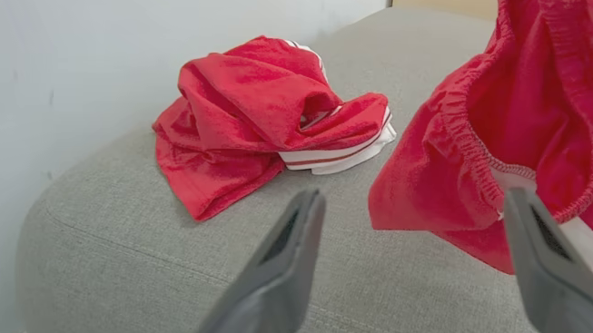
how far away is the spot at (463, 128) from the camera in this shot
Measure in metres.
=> 0.205 m.
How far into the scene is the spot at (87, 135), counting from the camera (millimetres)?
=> 654 mm.
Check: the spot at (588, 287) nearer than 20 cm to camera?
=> Yep.
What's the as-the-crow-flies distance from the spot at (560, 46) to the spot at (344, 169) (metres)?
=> 0.278 m.
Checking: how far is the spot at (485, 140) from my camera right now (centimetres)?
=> 22.2 cm.
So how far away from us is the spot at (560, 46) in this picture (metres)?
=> 0.175 m.
